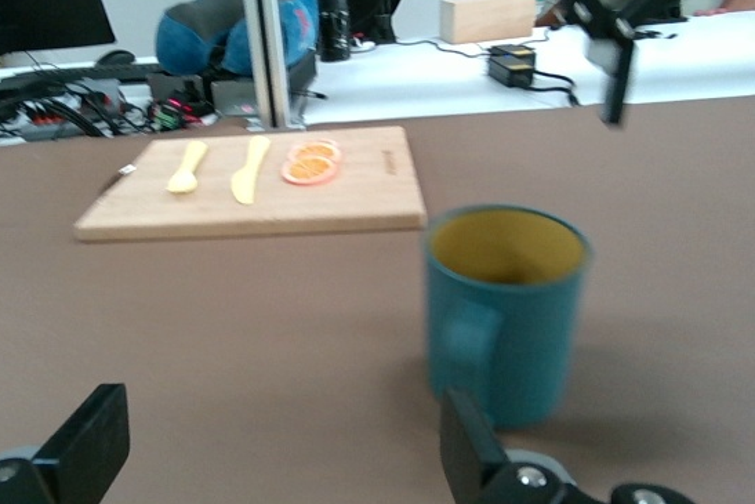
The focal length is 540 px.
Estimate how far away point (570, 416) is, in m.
0.29
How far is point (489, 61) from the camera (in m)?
0.96
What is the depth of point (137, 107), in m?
1.01
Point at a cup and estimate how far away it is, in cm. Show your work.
Position in the image: (504, 264)
Edge pixels: (507, 206), (507, 427)
Size in the image = 427 - 206 = 221 px
Actual size ~ 11.8 cm
Depth = focal length * actual size / size in the image = 540 * 11.8 / 221 = 28.8 cm
